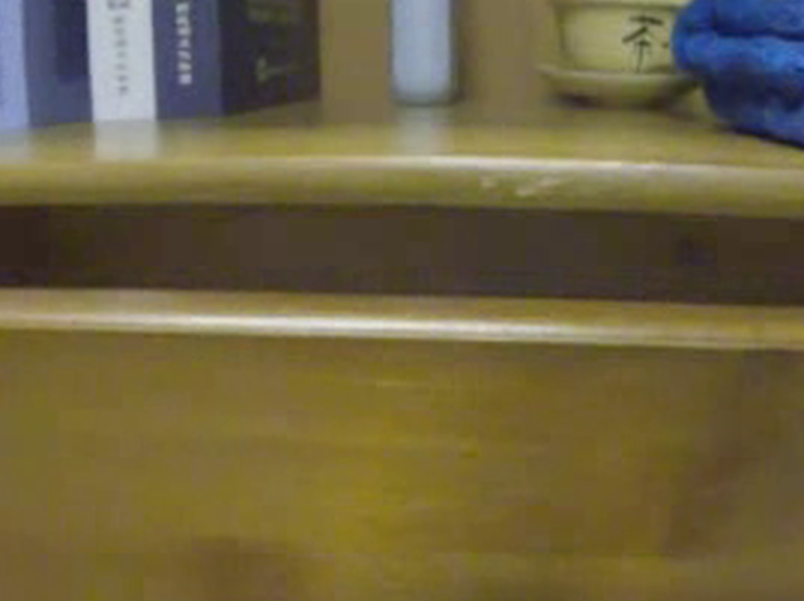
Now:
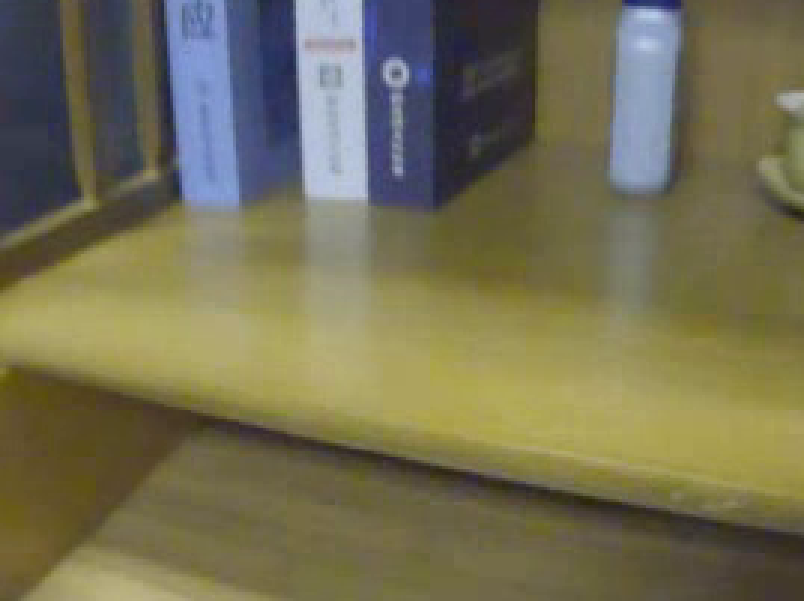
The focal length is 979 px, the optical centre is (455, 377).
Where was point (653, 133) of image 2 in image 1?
[432, 37]
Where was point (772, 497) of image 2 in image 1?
[599, 175]
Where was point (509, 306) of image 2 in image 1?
[303, 133]
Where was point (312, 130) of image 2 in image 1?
[100, 51]
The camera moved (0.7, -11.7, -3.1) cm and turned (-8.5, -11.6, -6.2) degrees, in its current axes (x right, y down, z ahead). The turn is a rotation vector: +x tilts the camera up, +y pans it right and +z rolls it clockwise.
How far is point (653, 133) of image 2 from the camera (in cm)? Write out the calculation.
Match in image 1: (432, 37)
Lens distortion: too large to triangulate
Depth by eye ≈ 44.1 cm
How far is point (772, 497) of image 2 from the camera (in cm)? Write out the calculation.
Match in image 1: (599, 175)
Lens distortion: too large to triangulate
Depth by eye ≈ 23.8 cm
